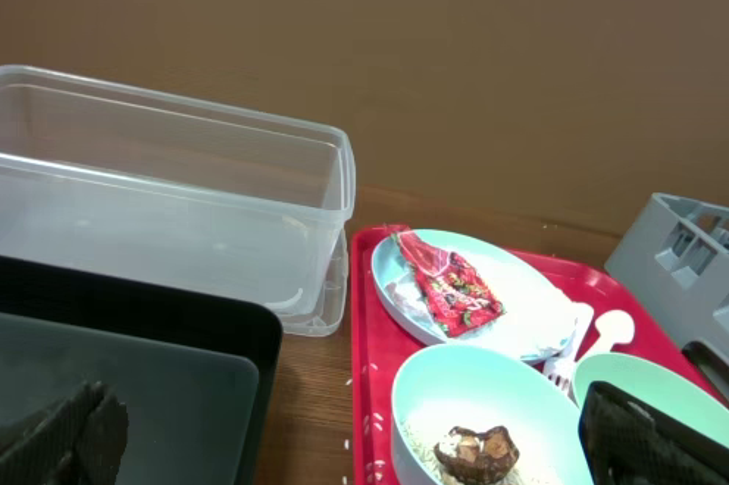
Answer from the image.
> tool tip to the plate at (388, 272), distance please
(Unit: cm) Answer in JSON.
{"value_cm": 35}
